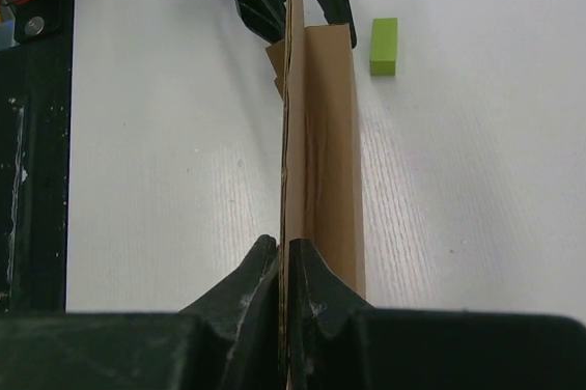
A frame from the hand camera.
What's your best estimate of how long the small yellow-green block is (mm)?
Answer: My estimate is 56 millimeters.
Not the length, the width: how wide is the small yellow-green block (mm)?
Answer: It's about 25 millimeters across.
What's the camera depth reading for the black mounting rail (mm)?
Answer: Estimated at 479 millimeters.
What is the direct line distance between the small yellow-green block at x=385, y=47 and the black mounting rail at x=15, y=159 (mm)?
Answer: Approximately 440 millimeters.
